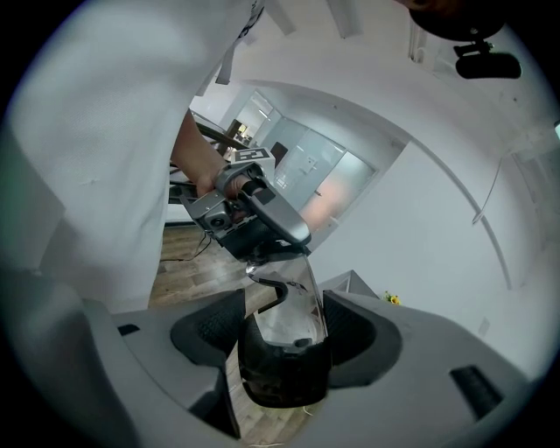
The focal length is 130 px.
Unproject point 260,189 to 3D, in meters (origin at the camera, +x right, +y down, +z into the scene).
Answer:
(-0.028, -0.045, 0.163)

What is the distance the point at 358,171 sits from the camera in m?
2.590

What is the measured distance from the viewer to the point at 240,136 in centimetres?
319.7

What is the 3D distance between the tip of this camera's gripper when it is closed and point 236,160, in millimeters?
178

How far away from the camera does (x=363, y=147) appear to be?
7.713 ft

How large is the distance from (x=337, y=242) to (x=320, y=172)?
2.305 metres

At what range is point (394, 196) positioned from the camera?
37.92 inches

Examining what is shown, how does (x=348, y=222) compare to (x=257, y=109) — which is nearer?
(x=348, y=222)

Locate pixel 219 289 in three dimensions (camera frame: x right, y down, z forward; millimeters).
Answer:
(-556, 564, 1035)

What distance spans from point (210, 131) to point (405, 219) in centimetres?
193.5

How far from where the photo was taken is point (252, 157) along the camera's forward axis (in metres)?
0.188

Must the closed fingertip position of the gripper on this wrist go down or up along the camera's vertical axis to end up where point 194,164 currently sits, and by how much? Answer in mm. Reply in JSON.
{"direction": "up", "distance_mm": 153}

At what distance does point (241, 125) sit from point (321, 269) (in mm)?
2702

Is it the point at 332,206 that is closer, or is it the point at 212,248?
the point at 212,248

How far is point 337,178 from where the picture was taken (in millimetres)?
2863

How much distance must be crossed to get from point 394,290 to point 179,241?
2.162 metres

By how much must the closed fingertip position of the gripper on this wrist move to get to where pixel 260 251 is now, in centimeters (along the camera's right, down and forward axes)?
(-2.4, -1.5, 7.8)

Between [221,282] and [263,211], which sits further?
[221,282]

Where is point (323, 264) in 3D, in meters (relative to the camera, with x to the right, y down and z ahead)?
(0.439, 0.426, 1.358)

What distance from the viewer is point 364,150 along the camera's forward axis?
2.354 meters

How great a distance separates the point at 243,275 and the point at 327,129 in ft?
11.498

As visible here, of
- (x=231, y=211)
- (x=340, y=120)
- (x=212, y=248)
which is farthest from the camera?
(x=340, y=120)

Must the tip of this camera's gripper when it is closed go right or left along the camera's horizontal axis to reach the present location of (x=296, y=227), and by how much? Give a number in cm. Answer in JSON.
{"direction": "right", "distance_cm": 2.2}

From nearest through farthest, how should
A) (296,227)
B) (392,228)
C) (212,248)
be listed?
(296,227) → (392,228) → (212,248)

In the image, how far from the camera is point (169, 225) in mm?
1155

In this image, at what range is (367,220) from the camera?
43.53 inches

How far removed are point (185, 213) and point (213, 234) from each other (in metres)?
1.557
